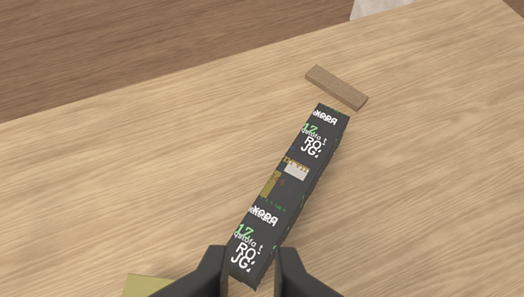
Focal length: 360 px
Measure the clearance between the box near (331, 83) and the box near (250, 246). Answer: 0.049 metres
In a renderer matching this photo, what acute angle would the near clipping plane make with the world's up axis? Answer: 59°
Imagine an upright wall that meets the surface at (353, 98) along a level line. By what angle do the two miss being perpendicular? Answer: 0°
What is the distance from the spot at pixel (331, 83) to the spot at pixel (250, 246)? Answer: 0.221 metres
